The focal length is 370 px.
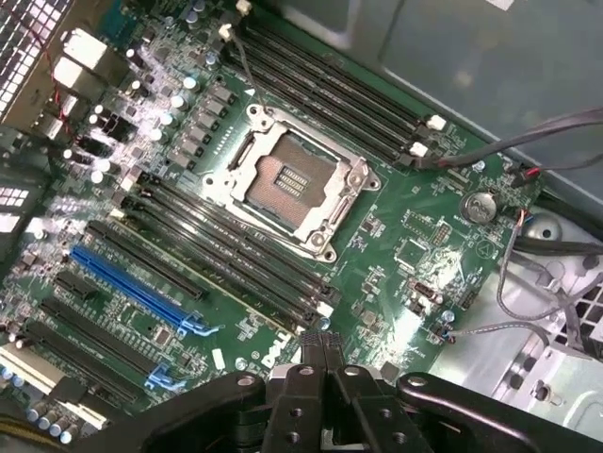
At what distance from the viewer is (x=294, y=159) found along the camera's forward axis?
0.808ft

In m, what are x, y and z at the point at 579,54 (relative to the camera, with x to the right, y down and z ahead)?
(0.110, -0.070, 0.144)

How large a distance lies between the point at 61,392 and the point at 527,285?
31.7 cm

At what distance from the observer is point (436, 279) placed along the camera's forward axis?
24.5cm

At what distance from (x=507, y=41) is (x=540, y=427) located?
0.502 ft

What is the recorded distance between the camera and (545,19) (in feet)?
0.455

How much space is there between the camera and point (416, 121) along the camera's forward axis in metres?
0.241

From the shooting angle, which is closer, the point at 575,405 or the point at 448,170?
the point at 575,405

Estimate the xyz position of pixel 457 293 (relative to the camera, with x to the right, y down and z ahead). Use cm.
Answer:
(10.4, 4.1, 24.4)

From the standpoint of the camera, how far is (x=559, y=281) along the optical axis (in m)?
0.255

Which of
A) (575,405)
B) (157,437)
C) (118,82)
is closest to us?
(157,437)

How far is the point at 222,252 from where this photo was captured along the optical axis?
0.249 metres

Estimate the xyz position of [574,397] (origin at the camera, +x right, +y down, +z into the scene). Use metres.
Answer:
(0.122, 0.074, 0.164)

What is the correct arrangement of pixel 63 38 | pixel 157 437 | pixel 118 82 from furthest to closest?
pixel 118 82
pixel 63 38
pixel 157 437

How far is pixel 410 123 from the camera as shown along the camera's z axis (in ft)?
0.797

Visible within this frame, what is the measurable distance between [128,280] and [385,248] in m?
0.172

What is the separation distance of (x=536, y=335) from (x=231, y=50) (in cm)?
28.4

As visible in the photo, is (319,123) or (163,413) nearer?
(163,413)

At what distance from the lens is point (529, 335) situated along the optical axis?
0.255m

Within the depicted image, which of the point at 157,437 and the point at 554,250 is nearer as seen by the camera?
the point at 157,437

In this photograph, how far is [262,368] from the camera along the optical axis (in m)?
0.248

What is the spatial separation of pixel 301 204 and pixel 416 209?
77mm

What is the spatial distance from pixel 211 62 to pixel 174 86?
0.031m
